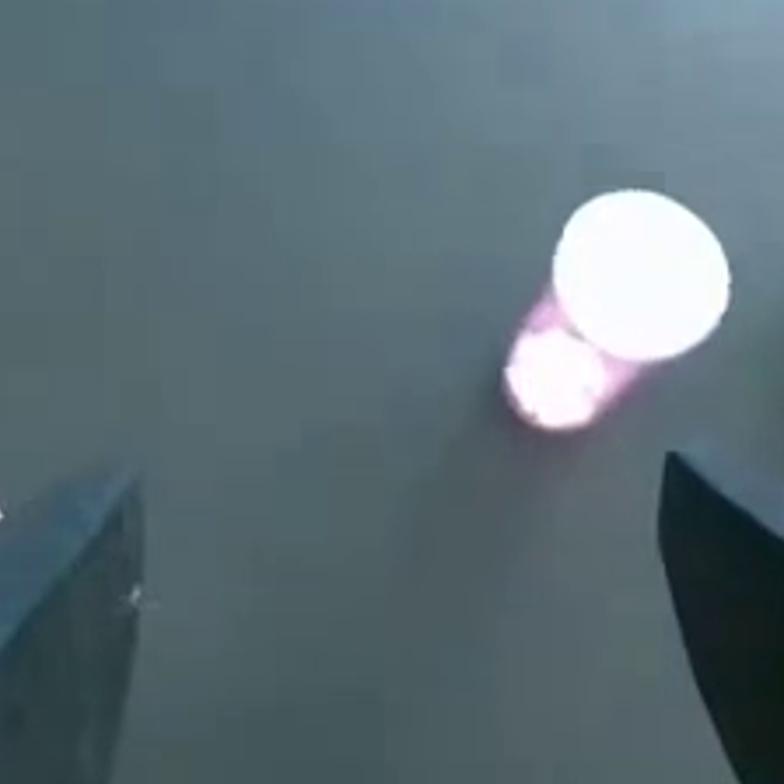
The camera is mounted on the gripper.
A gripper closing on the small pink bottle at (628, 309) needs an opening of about 23 millimeters.
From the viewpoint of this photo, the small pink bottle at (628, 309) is 180 millimeters away.
